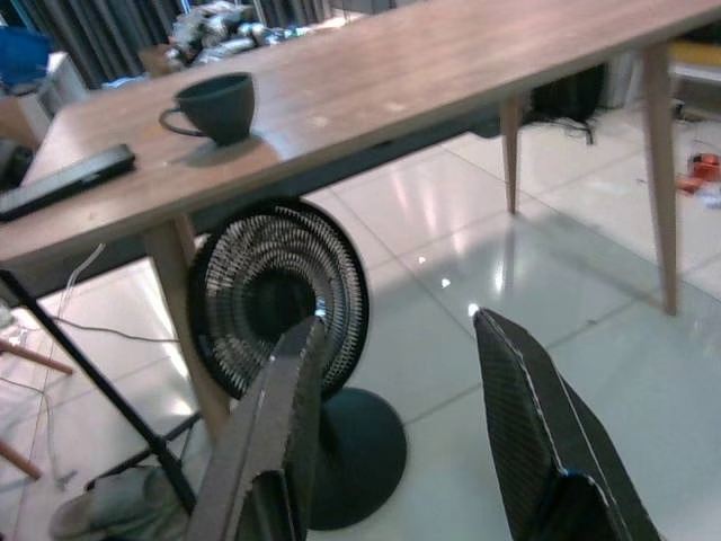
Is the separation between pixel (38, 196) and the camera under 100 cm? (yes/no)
yes
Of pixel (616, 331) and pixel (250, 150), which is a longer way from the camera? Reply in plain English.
Pixel (616, 331) is more distant.
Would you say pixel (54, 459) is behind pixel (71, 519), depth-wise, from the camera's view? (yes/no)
yes
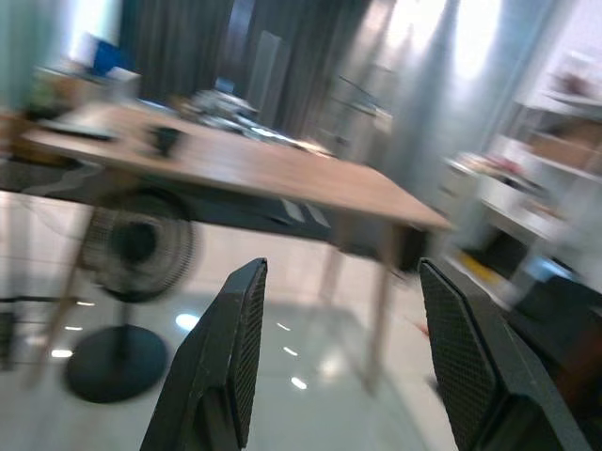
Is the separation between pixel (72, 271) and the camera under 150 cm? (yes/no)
yes
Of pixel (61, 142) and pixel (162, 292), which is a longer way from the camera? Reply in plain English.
Pixel (162, 292) is more distant.
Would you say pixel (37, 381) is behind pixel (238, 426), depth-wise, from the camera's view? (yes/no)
yes
